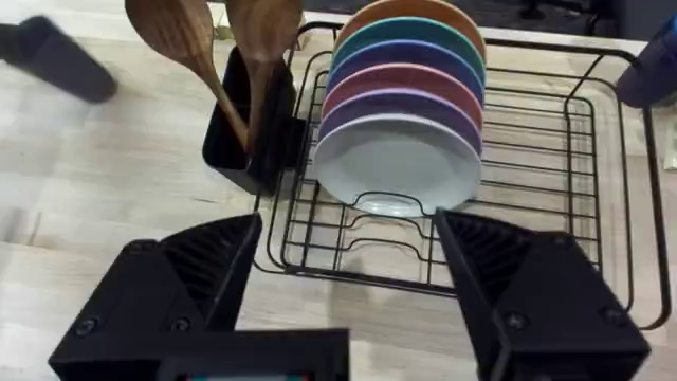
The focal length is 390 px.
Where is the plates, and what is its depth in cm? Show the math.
Location: (402, 138)
Edges: (314, 165), (480, 165)
Apparent size = 480 - 314 = 166 px
Actual size ≈ 17.1 cm
Depth = focal length * actual size / apparent size = 390 * 17.1 / 166 = 40.2 cm
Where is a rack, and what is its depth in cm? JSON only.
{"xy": [603, 212], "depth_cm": 47.8}
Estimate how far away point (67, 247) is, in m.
0.495
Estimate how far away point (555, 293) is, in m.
0.120
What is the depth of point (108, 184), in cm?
52.1
